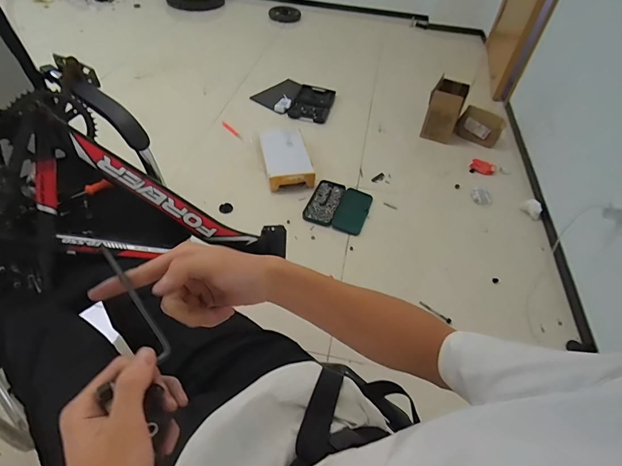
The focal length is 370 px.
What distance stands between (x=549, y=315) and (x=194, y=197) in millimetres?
1371

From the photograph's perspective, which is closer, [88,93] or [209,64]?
[88,93]

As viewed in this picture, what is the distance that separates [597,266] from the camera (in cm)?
128.6

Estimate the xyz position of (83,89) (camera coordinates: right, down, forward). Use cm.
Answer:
(-47.3, -29.9, 76.0)

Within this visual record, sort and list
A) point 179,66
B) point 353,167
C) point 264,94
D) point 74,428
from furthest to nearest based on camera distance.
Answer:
point 179,66 → point 264,94 → point 353,167 → point 74,428

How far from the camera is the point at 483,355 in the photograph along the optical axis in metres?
0.349

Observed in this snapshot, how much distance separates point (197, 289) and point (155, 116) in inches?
73.11

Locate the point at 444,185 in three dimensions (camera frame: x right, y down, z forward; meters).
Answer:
(0.606, -0.217, 1.657)

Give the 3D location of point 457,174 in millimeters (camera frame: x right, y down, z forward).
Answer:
(689, -274, 1724)

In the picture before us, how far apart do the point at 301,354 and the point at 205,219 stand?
0.381 metres

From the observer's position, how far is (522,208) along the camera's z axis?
157.9 centimetres

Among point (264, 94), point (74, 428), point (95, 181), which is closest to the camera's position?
point (74, 428)

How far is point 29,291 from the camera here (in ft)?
2.192

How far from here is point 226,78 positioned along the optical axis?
7.095 feet

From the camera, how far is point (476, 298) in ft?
4.182

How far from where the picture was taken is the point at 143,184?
29.11 inches

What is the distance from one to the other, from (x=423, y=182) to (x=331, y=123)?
23.98 inches

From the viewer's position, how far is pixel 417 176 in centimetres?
165.9

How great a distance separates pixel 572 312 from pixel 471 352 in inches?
43.47

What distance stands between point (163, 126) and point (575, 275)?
1.949 meters

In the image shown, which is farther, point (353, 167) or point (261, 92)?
point (261, 92)

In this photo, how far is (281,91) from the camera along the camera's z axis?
2.016 metres

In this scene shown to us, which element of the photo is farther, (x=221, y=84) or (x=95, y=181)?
(x=221, y=84)
